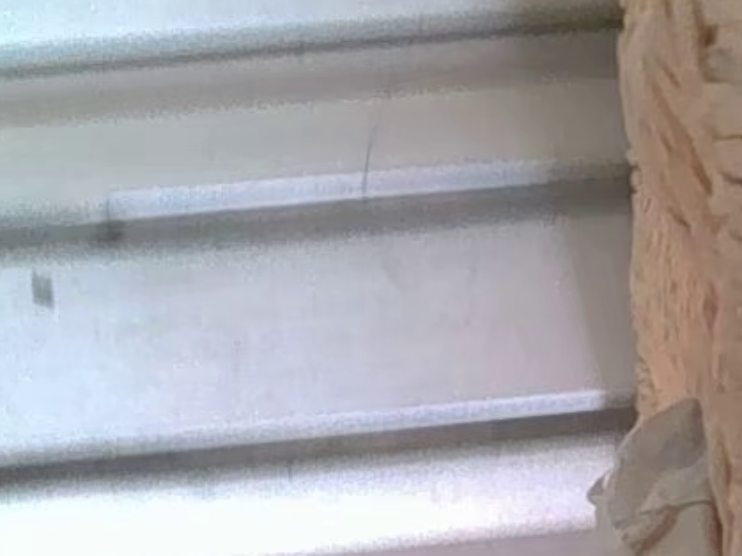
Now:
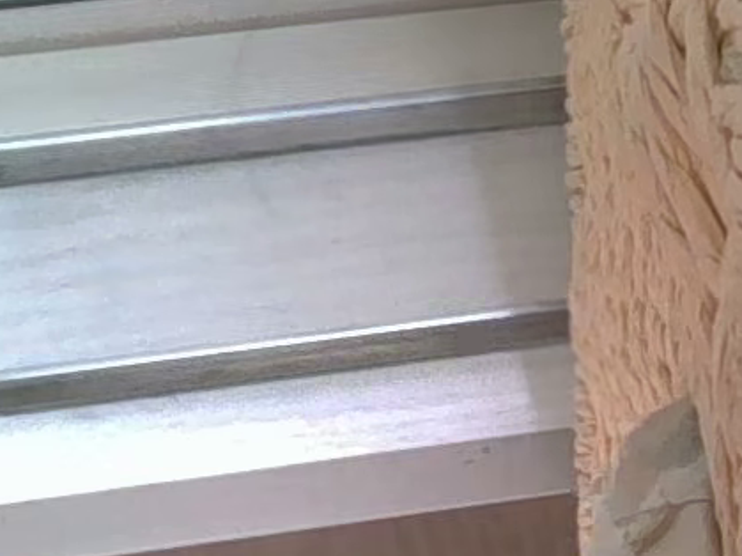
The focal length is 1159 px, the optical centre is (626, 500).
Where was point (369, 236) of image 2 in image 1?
[502, 309]
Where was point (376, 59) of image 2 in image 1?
[517, 123]
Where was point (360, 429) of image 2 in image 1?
[483, 510]
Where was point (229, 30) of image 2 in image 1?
[365, 90]
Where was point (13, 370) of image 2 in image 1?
[129, 440]
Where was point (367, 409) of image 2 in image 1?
[491, 490]
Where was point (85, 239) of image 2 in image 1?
[209, 306]
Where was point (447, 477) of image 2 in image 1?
out of view
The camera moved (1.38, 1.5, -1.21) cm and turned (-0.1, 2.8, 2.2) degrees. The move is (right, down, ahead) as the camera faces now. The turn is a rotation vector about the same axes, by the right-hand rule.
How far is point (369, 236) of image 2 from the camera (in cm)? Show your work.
Same point in image 1: (502, 309)
Lens distortion: small
Without the rotation = (502, 309) rotated by (0.1, -2.8, -2.2) degrees = (437, 312)
Parallax in y = 312 - 236 = 76 px
Pixels from centre = 312 - 500 = -188 px
Depth = (focal length × move down - pixels from centre × move ahead) / parallax = (1159 × 1.5 - (-188) × (-1.21)) / 76 = (1738.5 - 227.48) / 76 = 1511.02 / 76 = 19.9 cm
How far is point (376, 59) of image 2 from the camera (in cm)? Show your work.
Same point in image 1: (517, 123)
Lens distortion: small
Without the rotation = (517, 123) rotated by (0.1, -2.8, -2.2) degrees = (445, 124)
Parallax in x = 445 - 376 = 69 px
Pixels from centre = 445 - 626 = -181 px
Depth = (focal length × move right - pixels from centre × move ahead) / parallax = (1159 × 1.38 - (-181) × (-1.21)) / 69 = (1599.42 - 219.01) / 69 = 1380.41 / 69 = 20.0 cm
